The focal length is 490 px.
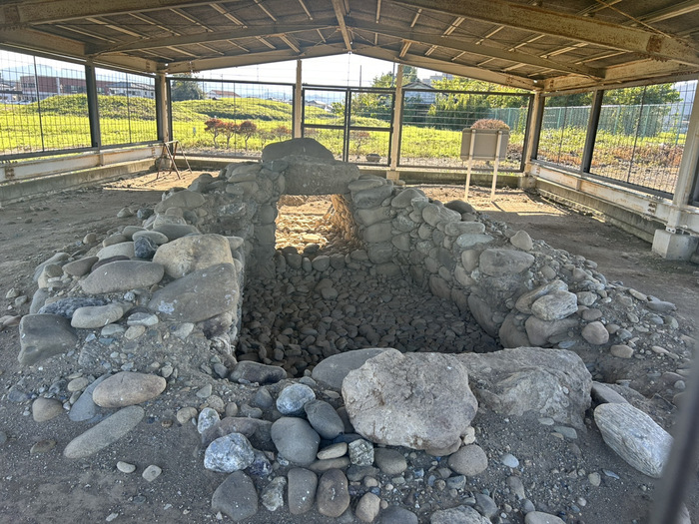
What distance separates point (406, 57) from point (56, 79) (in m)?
7.85

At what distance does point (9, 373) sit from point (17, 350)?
0.35 metres

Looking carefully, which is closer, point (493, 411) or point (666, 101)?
point (493, 411)

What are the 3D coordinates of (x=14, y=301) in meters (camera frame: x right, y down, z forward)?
(-2.76, 0.33, 4.05)

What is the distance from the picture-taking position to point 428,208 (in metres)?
5.85

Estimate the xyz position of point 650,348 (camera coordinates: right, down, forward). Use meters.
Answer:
(2.27, 0.65, 3.71)

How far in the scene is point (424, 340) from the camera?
4934 millimetres

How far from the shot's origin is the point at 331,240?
24.6 ft

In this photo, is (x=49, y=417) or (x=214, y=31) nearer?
(x=49, y=417)

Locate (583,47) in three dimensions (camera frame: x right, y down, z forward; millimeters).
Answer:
(4069, -3730, 8562)

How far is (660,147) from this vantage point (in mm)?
9117

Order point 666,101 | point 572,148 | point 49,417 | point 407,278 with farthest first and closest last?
point 572,148, point 666,101, point 407,278, point 49,417

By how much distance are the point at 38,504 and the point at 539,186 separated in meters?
13.4

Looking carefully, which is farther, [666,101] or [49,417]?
[666,101]

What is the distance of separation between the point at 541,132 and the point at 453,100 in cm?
262

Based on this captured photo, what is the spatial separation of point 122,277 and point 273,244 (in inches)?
128

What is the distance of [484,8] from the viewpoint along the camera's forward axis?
21.7ft

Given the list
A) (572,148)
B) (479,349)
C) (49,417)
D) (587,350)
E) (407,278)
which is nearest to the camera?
(49,417)

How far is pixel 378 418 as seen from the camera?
238 centimetres

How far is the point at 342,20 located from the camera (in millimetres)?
8883

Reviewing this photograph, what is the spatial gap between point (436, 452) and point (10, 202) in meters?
9.21

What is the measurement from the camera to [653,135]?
9180 millimetres

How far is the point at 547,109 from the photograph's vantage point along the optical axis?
43.9ft
